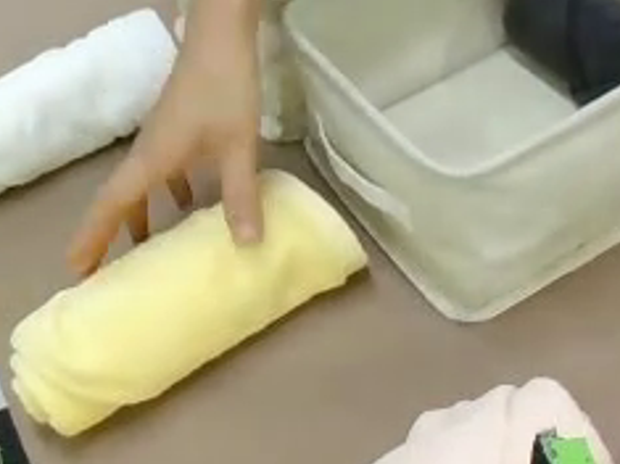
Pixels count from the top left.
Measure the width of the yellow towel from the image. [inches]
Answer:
3.2 inches.
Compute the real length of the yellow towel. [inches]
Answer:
9.0 inches.
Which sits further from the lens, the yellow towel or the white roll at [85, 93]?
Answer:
The white roll.
